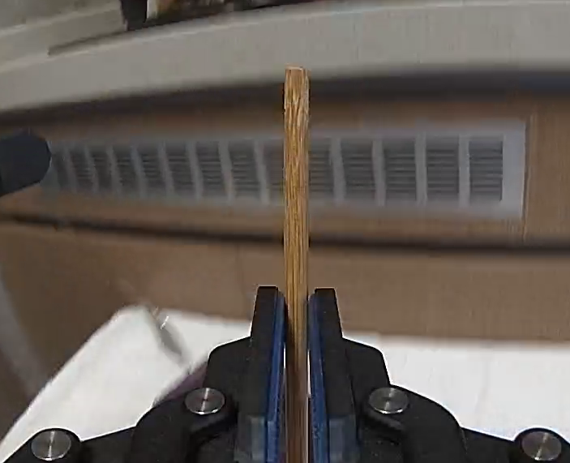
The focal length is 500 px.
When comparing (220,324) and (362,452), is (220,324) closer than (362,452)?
No

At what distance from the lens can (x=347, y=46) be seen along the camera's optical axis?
363 mm

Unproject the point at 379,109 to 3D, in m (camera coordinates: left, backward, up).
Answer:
(-0.079, -0.403, 0.101)

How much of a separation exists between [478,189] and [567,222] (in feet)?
0.29

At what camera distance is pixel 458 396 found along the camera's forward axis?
1.375ft

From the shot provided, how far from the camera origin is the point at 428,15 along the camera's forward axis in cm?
32.8

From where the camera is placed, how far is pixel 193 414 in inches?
3.22

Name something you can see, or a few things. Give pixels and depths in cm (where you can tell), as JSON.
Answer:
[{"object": "kitchen counter", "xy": [378, 45], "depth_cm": 35.4}, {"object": "wooden chopstick", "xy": [294, 190]}]

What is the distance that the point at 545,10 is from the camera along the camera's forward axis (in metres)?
0.29

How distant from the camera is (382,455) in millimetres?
78

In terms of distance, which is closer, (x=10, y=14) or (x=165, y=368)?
(x=165, y=368)

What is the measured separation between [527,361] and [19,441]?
509mm

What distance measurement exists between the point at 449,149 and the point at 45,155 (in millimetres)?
328

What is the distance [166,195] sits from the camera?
1.747 feet

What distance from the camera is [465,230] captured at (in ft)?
1.40

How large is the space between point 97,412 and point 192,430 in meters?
0.45

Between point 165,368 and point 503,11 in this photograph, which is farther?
point 165,368

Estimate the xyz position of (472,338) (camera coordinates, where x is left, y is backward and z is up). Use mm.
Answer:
(-190, -479, -113)
